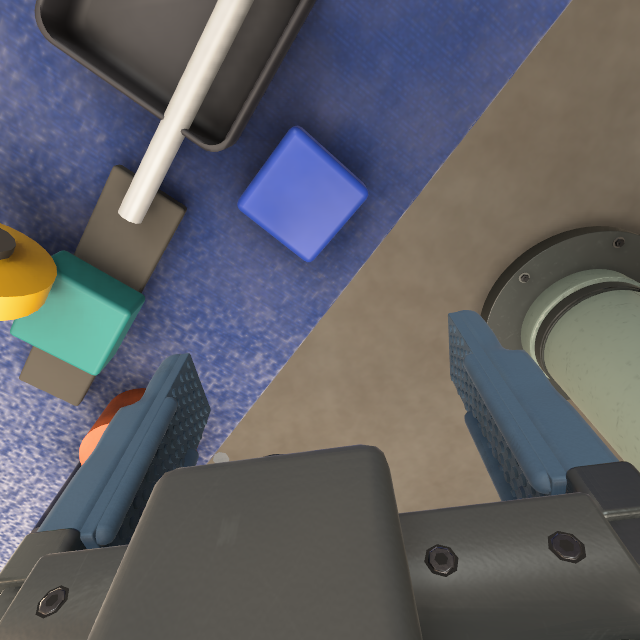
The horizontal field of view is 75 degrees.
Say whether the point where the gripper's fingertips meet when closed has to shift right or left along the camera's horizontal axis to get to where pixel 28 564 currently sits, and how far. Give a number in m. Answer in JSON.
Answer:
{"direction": "left", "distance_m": 0.059}

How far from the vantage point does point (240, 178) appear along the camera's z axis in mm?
224

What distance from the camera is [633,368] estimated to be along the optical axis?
2.388 feet

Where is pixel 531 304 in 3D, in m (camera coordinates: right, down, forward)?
(0.522, -0.038, 1.021)

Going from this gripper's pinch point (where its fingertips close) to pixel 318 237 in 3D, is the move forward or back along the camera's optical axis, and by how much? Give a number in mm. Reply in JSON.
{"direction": "forward", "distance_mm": 58}

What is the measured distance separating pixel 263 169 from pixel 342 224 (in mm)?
48

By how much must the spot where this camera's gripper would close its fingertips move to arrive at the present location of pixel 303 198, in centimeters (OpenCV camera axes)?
(-0.9, -7.7, 4.9)

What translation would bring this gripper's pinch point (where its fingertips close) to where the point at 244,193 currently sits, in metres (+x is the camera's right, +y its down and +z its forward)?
(-0.039, -0.080, 0.050)

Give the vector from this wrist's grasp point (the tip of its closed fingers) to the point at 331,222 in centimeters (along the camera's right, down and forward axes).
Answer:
(0.5, -6.7, 5.5)

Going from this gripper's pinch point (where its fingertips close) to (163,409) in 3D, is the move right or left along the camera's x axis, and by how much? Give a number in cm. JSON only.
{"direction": "left", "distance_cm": 4.8}

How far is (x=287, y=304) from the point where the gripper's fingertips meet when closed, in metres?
0.11

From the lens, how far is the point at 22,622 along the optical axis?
63mm

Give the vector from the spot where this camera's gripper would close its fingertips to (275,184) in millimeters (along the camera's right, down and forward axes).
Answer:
(-23, -83, 46)

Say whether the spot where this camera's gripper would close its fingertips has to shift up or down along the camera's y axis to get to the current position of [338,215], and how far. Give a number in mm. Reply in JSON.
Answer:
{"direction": "up", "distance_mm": 70}

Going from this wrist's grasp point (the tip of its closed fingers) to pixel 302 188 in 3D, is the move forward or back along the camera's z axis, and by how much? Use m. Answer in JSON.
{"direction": "forward", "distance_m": 0.047}

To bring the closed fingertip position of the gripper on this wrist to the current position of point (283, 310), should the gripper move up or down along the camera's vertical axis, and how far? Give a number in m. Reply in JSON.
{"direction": "up", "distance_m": 0.023}

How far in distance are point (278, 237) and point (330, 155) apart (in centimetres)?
4.8

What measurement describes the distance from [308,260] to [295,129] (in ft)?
0.21

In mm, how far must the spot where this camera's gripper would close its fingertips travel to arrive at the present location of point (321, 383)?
1042

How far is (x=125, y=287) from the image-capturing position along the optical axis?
0.23m
